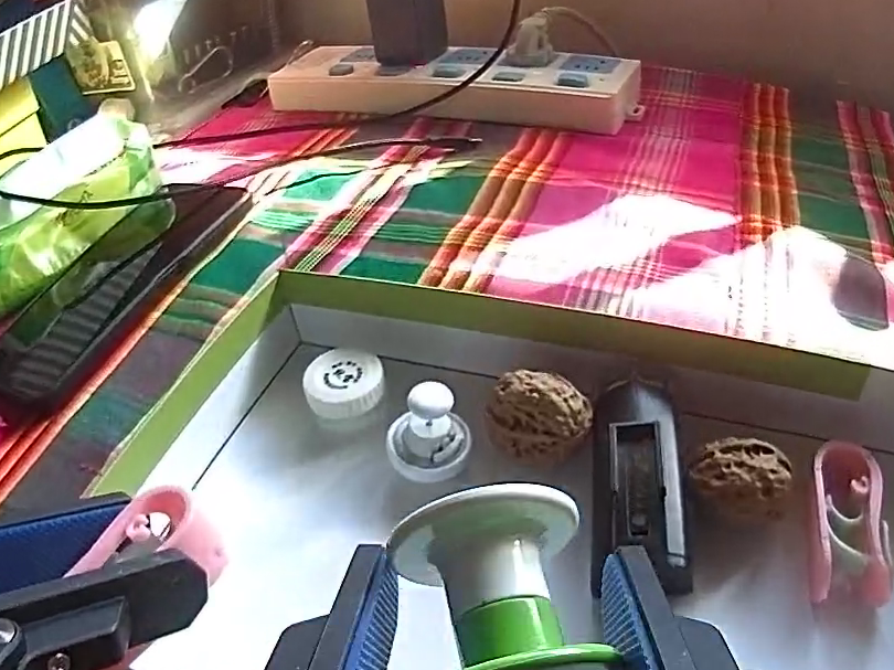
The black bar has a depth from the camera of 6.9 inches.
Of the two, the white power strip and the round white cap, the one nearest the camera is the round white cap.
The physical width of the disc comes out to 1.0 inches.
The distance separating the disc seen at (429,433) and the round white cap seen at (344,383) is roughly 1.4 inches.
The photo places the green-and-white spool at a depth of 4.0 inches.
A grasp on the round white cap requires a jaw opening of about 1.1 inches.
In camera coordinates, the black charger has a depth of 15.2 inches.
